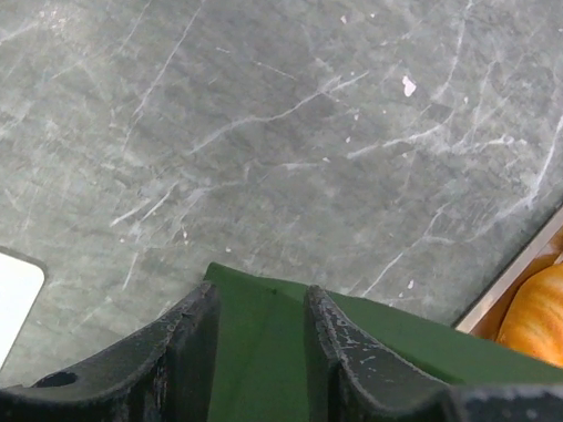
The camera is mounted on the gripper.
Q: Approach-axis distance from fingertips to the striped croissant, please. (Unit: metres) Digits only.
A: 0.086
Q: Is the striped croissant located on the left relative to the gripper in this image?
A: No.
